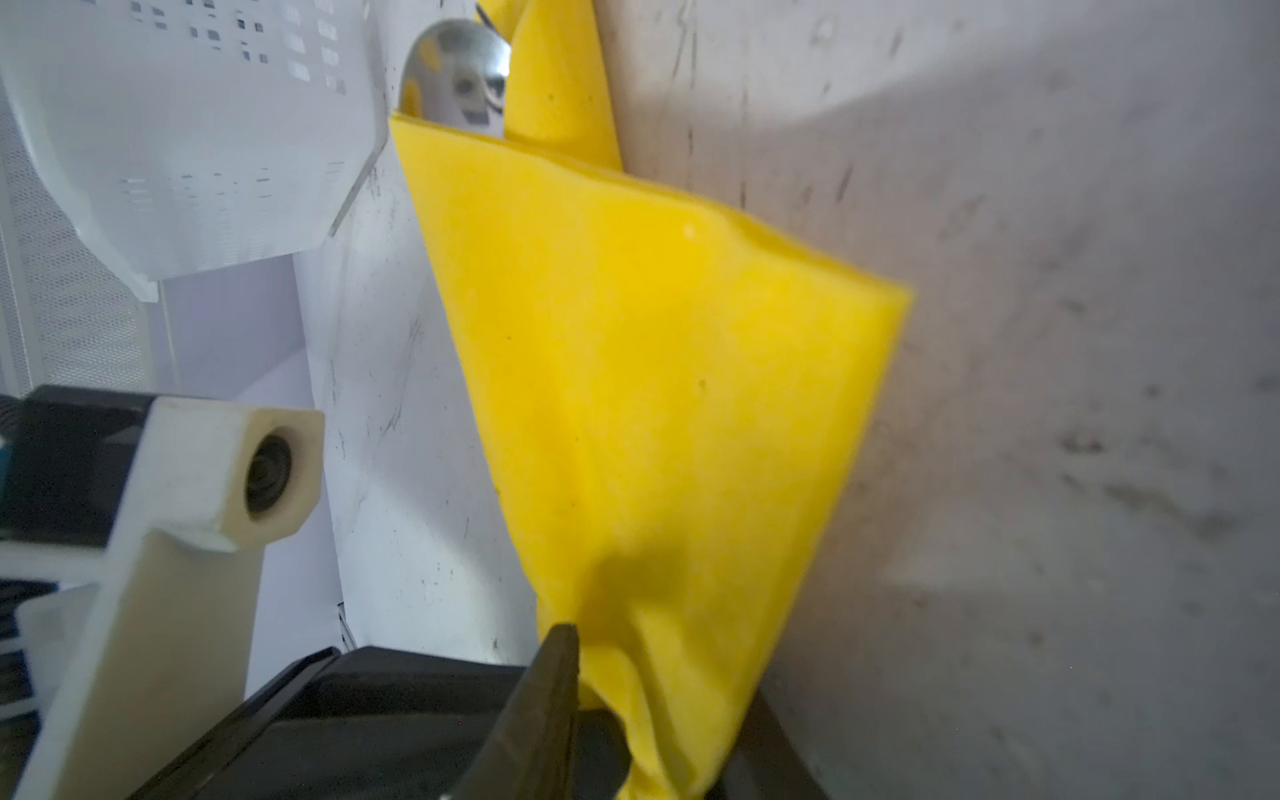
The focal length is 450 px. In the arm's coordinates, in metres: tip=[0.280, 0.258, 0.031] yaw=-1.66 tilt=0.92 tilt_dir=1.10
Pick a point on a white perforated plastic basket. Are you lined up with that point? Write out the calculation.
White perforated plastic basket: pixel (202, 115)
Where the gripper would land, going straight down: (627, 644)
Error right in the image ~ -0.171 m
Error up in the image ~ 0.131 m
Image right, in the arm's axes = (cos(yaw), sin(yaw)) = (cos(-1.66), sin(-1.66)) = (-0.089, -0.996)
Image up, in the arm's axes = (-sin(yaw), cos(yaw)) = (0.996, -0.089)
Move = error right * image right + error up * image up = -0.171 * (-0.089, -0.996) + 0.131 * (0.996, -0.089) = (0.146, 0.159) m
Target = tip + move = (0.280, 0.258) + (0.146, 0.159) = (0.426, 0.417) m
Length of the move = sqrt(0.146**2 + 0.159**2) = 0.216 m
Lined up (within 0.02 m)? 0.216 >= 0.02, so no
